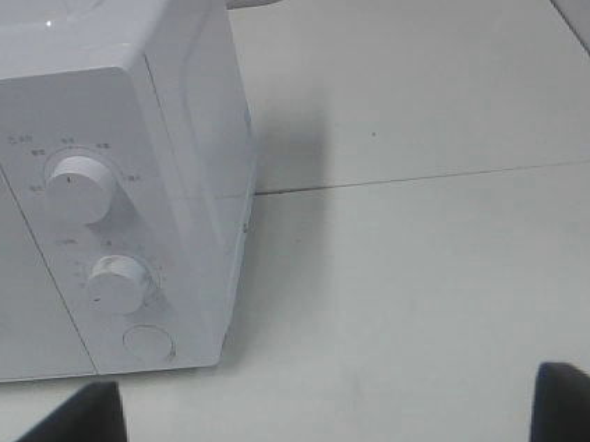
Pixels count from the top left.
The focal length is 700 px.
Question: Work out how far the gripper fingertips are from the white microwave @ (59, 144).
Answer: My estimate: 32.3 cm.

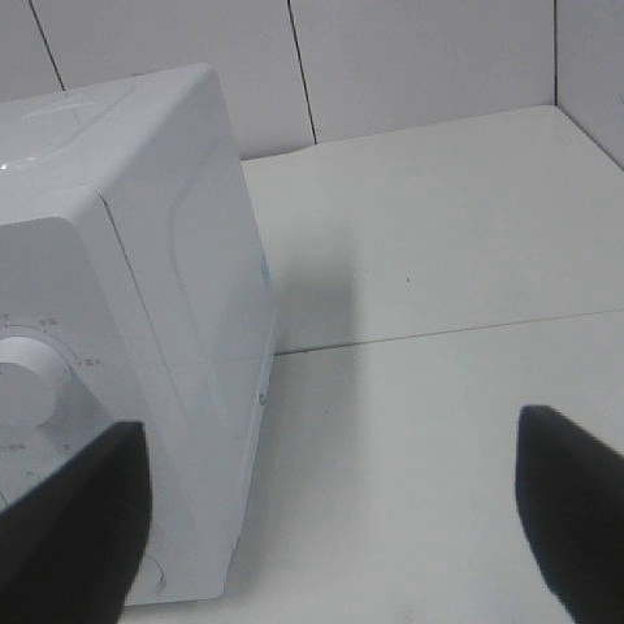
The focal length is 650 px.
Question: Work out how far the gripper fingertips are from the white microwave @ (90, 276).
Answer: My estimate: 18.0 cm.

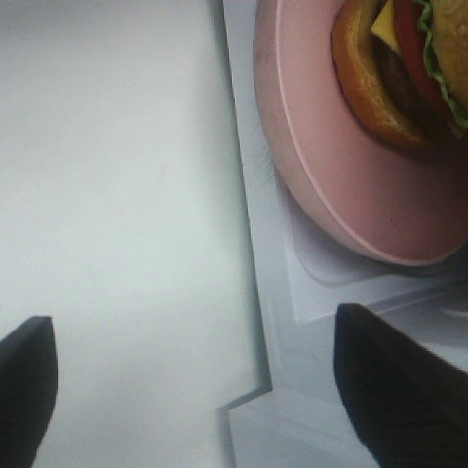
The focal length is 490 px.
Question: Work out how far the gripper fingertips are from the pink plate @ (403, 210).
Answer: My estimate: 22.1 cm.

